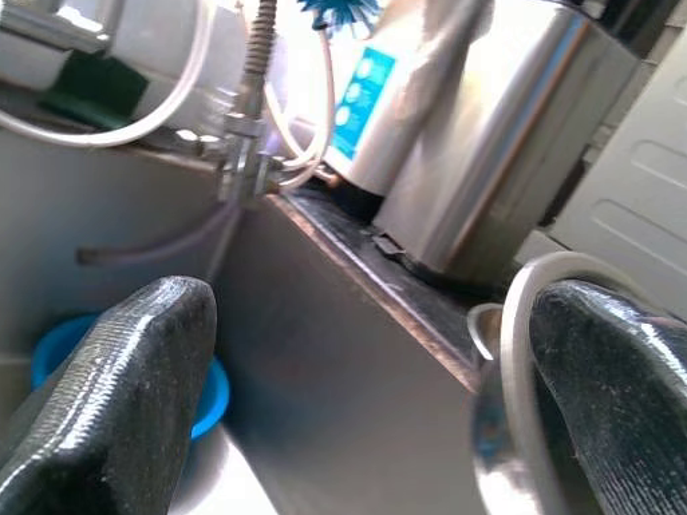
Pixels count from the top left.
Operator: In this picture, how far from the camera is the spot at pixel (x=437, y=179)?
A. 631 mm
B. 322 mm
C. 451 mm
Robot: C. 451 mm
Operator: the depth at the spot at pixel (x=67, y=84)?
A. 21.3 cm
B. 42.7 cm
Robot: B. 42.7 cm
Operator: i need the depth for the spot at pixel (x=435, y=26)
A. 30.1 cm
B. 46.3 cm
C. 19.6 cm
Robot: B. 46.3 cm
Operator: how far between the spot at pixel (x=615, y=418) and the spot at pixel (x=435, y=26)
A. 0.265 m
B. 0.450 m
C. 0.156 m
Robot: B. 0.450 m
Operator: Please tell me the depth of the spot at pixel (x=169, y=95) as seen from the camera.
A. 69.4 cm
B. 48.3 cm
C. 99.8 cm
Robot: B. 48.3 cm
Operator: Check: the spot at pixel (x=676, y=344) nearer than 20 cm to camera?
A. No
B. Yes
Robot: B. Yes
